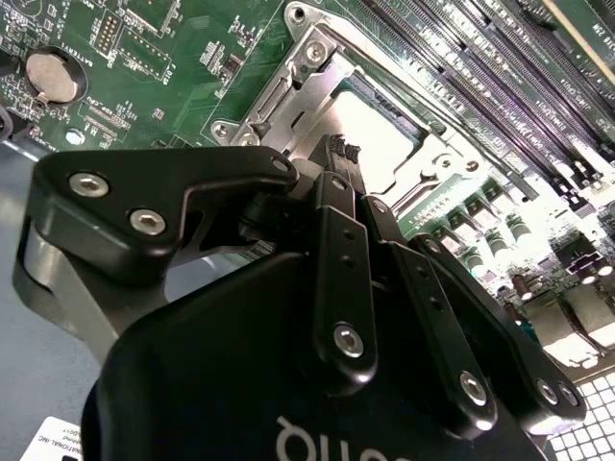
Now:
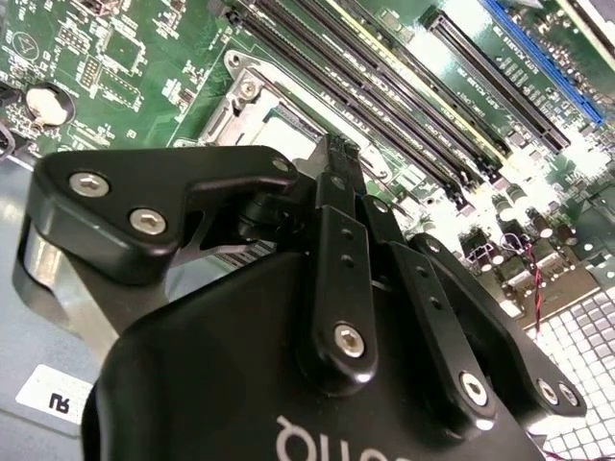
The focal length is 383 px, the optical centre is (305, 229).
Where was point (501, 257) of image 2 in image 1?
[609, 268]
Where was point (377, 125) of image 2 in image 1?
[475, 102]
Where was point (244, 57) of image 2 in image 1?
[311, 10]
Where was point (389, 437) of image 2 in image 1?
on the gripper
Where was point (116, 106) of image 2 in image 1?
[140, 77]
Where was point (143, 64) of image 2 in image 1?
[177, 21]
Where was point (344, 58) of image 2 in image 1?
[444, 11]
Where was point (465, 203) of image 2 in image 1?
[582, 201]
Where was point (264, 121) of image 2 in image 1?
[332, 96]
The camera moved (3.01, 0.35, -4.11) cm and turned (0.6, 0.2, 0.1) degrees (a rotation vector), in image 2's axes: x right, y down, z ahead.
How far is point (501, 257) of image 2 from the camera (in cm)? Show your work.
In image 1: (609, 268)
Lens distortion: small
Corrected for the turn = (609, 268) rotated by (-0.6, -0.2, -0.1) degrees = (607, 271)
Shift in x = 607 − 501 = 106 px
Pixels from centre = 607 − 305 = 302 px
Depth = (focal length × move right − pixels from centre × move ahead) / shift = (383 × 3.01 − 302 × (-4.11)) / 106 = (1152.83 − (-1241.22)) / 106 = 2394.05 / 106 = 22.6 cm
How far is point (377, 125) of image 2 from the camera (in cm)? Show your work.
In image 1: (475, 102)
Lens distortion: small
Corrected for the turn = (475, 102) rotated by (-0.6, -0.2, -0.1) degrees = (473, 106)
Shift in x = 473 − 377 = 96 px
Pixels from centre = 473 − 305 = 168 px
Depth = (focal length × move right − pixels from centre × move ahead) / shift = (383 × 3.01 − 168 × (-4.11)) / 96 = (1152.83 − (-690.48)) / 96 = 1843.31 / 96 = 19.2 cm
